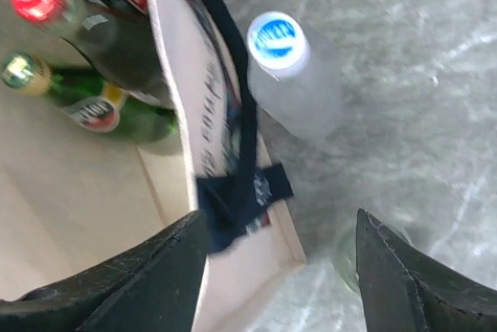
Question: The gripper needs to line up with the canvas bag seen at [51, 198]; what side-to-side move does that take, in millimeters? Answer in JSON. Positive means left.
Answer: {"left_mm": 196}

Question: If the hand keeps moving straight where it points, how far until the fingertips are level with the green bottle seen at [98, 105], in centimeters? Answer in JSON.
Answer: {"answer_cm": 16.5}

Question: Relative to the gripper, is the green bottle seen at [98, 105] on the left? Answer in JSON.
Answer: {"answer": true}

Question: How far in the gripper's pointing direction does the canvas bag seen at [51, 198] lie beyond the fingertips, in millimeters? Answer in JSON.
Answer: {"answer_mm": 116}

